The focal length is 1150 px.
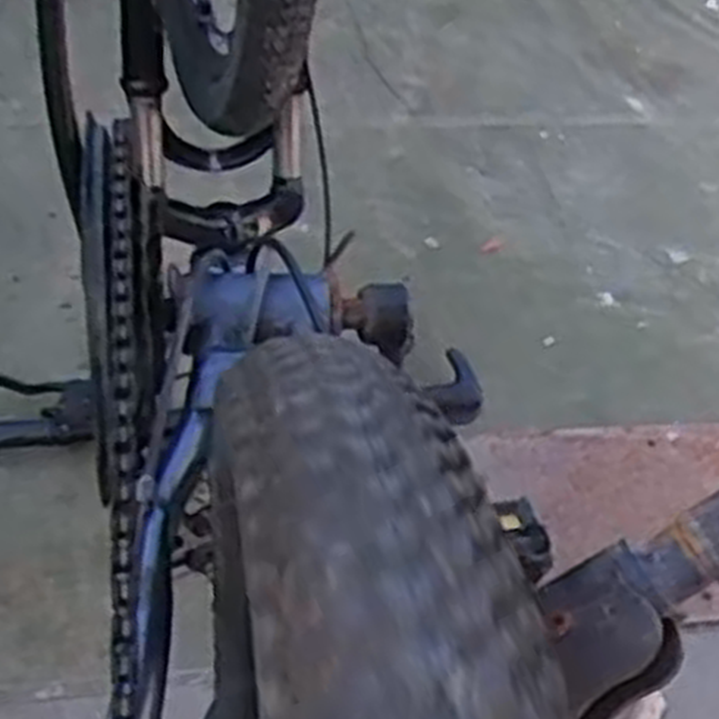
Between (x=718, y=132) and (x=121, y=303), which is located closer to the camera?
(x=121, y=303)

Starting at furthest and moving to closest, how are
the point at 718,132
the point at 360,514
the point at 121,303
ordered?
the point at 718,132 → the point at 121,303 → the point at 360,514

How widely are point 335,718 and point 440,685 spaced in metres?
0.01

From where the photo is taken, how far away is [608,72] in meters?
1.85

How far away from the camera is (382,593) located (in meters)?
0.17

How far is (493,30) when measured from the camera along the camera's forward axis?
6.144 feet

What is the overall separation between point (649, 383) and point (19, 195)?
2.614 feet

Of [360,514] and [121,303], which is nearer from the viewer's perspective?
[360,514]

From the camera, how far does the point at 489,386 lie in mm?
1291

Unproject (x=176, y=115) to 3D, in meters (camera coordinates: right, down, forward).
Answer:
(-0.147, -0.197, 0.966)

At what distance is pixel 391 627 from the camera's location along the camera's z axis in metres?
0.16

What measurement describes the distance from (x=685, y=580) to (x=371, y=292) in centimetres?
25.9

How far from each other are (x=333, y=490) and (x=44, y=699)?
0.89m

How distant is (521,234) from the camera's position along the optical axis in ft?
5.03

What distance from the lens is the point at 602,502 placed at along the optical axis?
1.19m

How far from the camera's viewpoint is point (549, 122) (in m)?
1.74

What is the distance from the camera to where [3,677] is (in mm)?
998

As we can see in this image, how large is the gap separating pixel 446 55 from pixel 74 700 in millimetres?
1194

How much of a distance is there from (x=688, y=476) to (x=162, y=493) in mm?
891

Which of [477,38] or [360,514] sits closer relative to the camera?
[360,514]

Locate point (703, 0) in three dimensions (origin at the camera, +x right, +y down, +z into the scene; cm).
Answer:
(60.7, -62.8, 204.6)

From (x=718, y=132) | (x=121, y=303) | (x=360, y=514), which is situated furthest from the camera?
(x=718, y=132)

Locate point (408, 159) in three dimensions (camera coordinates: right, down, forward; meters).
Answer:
(0.071, -0.276, 1.627)
